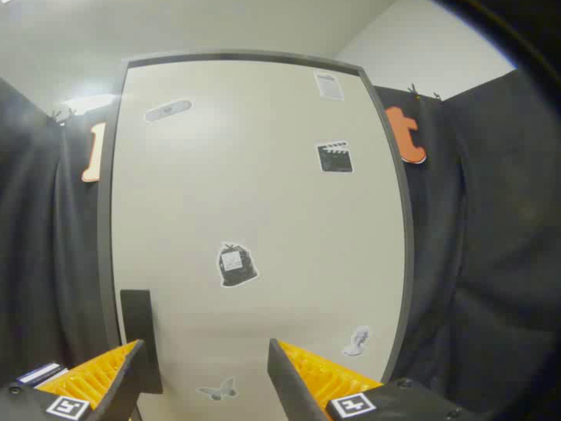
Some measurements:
Input: Which is farther away in this picture, the black upright handle near (139, 325) or the spot at (302, 218)? Tell me briefly.
Output: the spot at (302, 218)
Input: In terms of distance from the camera, does the spot at (155, 256) exceed the spot at (334, 239)? (yes/no)
Output: no
Input: If I'm looking through this camera, how far away is the spot at (407, 283) (centimeters)? Tell me briefly.
Output: Close to 28 centimeters.
Input: How much is the distance from the black upright handle near (139, 325) to the spot at (34, 376) (centimeters)? Tell me briefly.
Output: The distance is about 43 centimeters.
Input: I need to know: is the spot at (37, 145) over 24 centimeters from the camera? (yes/no)
Output: yes
